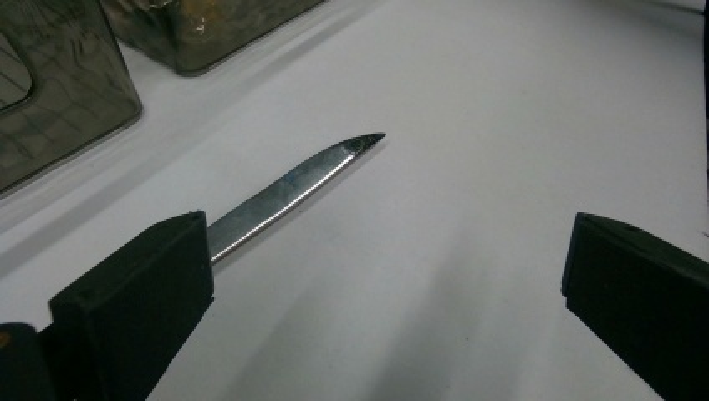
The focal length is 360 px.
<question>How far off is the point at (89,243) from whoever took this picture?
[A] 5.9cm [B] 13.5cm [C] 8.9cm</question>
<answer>B</answer>
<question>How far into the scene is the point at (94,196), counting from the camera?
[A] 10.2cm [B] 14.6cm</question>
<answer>B</answer>
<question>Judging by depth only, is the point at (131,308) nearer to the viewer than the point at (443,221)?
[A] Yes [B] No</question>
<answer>A</answer>
